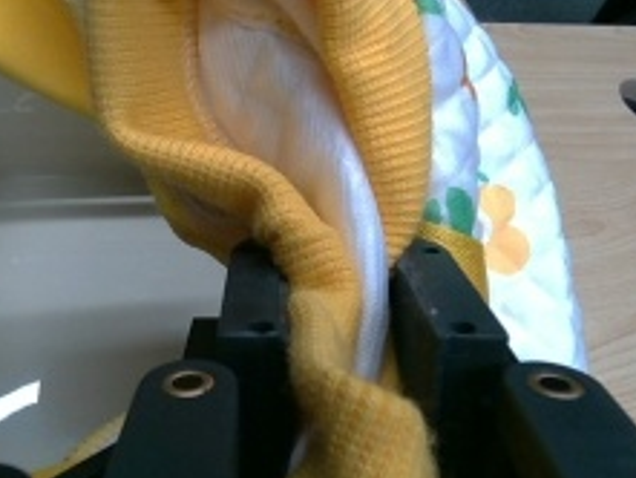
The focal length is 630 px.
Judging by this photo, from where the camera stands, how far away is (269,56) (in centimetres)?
10.0

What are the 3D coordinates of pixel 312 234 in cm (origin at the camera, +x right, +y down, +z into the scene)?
(-0.1, -0.1, 9.3)

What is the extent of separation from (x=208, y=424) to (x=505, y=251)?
8.0cm

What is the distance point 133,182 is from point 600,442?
245 millimetres

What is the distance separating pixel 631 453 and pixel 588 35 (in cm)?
48.9

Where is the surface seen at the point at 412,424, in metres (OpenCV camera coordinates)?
(0.011, 0.021, 0.072)

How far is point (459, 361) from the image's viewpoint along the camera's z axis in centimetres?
7.7

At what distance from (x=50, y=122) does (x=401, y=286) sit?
20.3 centimetres

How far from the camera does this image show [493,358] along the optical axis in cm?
7.8

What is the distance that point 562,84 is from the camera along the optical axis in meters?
0.44

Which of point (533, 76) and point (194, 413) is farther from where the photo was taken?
point (533, 76)

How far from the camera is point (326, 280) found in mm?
91

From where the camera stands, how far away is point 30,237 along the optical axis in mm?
255

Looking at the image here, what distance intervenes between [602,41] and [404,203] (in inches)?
18.19

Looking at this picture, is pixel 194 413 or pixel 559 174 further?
pixel 559 174

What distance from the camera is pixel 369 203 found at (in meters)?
0.10

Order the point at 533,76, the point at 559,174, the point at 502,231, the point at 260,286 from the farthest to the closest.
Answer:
1. the point at 533,76
2. the point at 559,174
3. the point at 502,231
4. the point at 260,286

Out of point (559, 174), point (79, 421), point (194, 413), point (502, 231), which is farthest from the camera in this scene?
point (559, 174)

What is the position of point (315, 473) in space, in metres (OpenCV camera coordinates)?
(0.000, 0.028, 0.073)

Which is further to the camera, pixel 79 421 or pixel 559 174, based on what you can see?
pixel 559 174

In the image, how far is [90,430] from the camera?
0.22 meters

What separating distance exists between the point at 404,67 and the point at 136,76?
42mm

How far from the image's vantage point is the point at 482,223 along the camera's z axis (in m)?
0.13
